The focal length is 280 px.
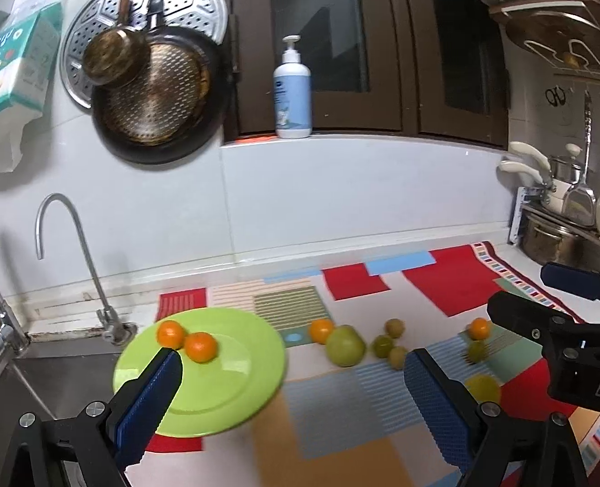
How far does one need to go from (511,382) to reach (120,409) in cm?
38.6

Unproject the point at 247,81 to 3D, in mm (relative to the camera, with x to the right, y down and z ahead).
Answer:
(-91, -298, 445)

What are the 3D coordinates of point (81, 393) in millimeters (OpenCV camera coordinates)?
(-316, 207, 268)

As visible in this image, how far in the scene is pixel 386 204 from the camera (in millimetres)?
525

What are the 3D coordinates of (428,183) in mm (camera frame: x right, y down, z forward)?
(265, -129, 531)

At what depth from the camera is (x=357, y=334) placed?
1.005 feet

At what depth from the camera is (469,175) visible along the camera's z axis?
1.803 feet

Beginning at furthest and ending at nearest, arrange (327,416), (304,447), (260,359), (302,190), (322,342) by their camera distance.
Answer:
1. (302,190)
2. (322,342)
3. (260,359)
4. (327,416)
5. (304,447)

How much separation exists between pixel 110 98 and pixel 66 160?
0.147m

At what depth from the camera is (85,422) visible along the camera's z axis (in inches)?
1.96

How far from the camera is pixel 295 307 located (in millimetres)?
431

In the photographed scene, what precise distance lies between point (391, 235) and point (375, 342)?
28.7 centimetres

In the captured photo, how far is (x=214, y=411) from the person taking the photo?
24.1 centimetres

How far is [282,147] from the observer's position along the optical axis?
0.441 metres

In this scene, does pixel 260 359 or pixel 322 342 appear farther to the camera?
pixel 322 342

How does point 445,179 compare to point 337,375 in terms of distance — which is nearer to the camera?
point 337,375

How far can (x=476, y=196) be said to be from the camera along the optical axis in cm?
57.7

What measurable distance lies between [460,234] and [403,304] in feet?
0.954

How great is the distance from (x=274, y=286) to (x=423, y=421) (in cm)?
32.1

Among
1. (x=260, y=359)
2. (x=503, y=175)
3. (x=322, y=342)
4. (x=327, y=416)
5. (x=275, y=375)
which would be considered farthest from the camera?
(x=503, y=175)

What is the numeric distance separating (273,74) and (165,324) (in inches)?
17.87

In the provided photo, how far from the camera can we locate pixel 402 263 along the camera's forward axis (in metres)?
0.531
